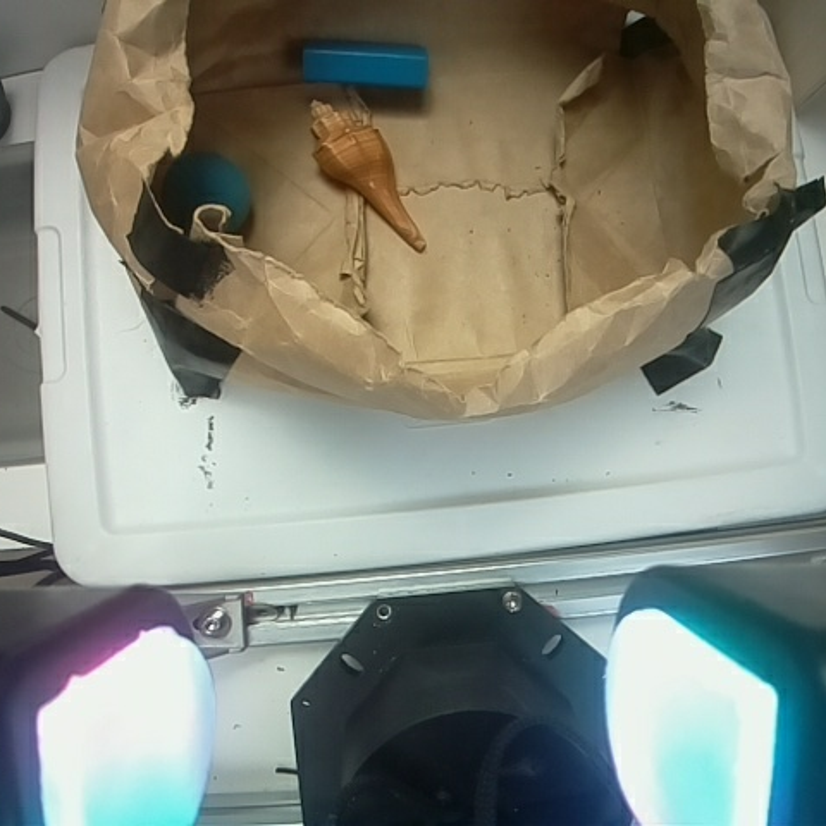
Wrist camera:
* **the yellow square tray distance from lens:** Not in frame
* **white tray position in the image:** (x=432, y=484)
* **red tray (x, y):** Red tray not visible
* **the round blue ball camera depth:** 10.7 inches
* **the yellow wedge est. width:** Not in the image
* **the blue block camera depth:** 10.6 inches
